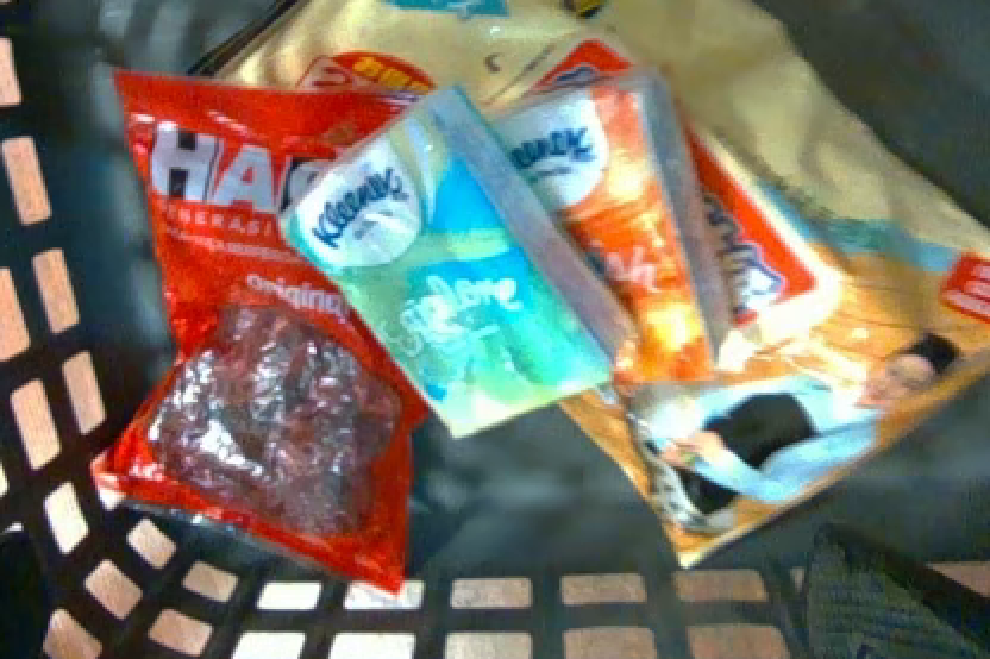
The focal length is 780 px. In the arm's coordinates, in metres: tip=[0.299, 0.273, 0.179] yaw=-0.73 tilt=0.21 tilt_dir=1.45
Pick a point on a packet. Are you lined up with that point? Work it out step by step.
Packet: pixel (420, 224)
Where the gripper would land: (474, 334)
Gap right in the picture ≈ -0.013 m
Gap up in the picture ≈ 0.026 m
Picture right, in the arm's axes = (cos(yaw), sin(yaw)) = (cos(-0.73), sin(-0.73)) = (0.745, -0.667)
Picture up, in the arm's axes = (-sin(yaw), cos(yaw)) = (0.667, 0.745)
Move = gap right × picture right + gap up × picture up = -0.013 × (0.745, -0.667) + 0.026 × (0.667, 0.745) = (0.008, 0.028) m
Goal = tip + move = (0.299, 0.273) + (0.008, 0.028) = (0.307, 0.301) m
Distance to move = √(0.008² + 0.028²) = 0.029 m
Lined up (within 0.02 m)? 0.029 ≥ 0.02, so no
